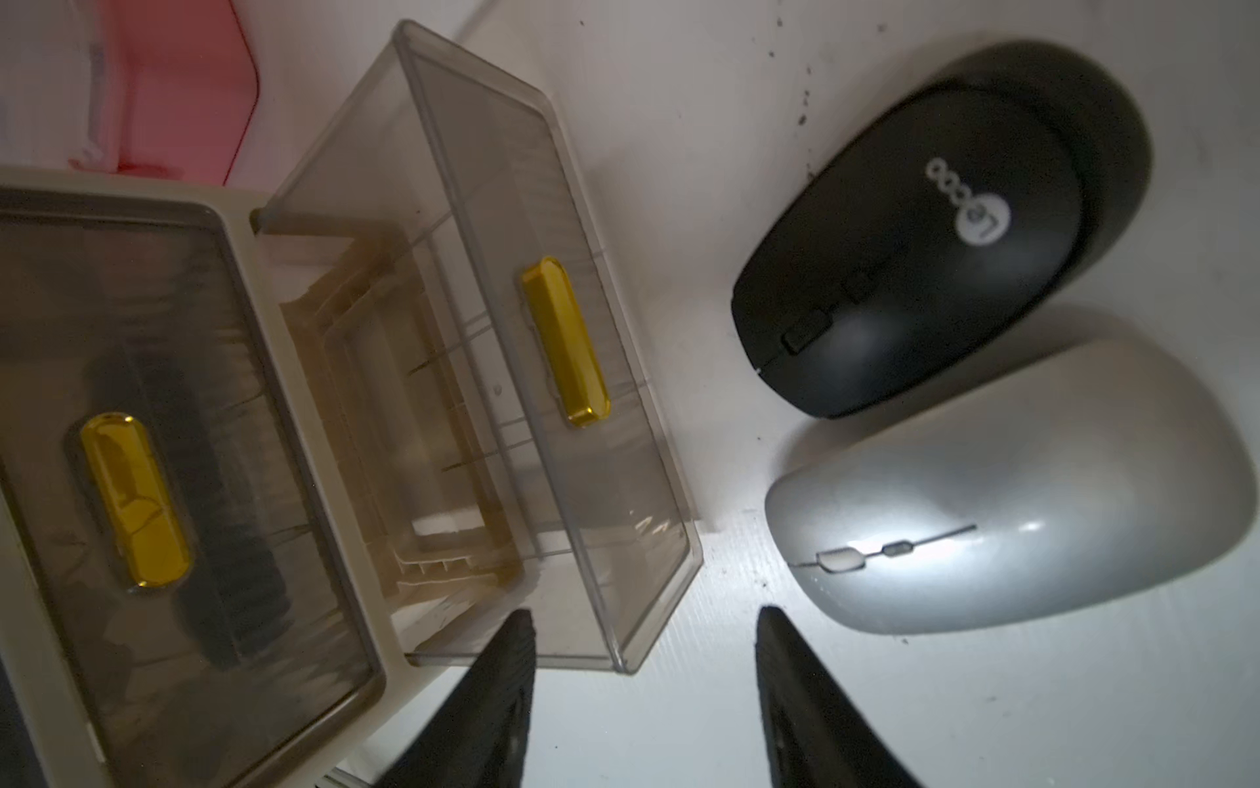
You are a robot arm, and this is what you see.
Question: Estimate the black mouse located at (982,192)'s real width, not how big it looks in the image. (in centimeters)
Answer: roughly 5.3cm

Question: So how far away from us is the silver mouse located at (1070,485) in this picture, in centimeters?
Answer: Roughly 10.4cm.

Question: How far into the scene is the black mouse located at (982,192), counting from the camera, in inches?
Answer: Around 3.7in.

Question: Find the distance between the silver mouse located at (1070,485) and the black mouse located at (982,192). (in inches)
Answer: Just about 2.6in.

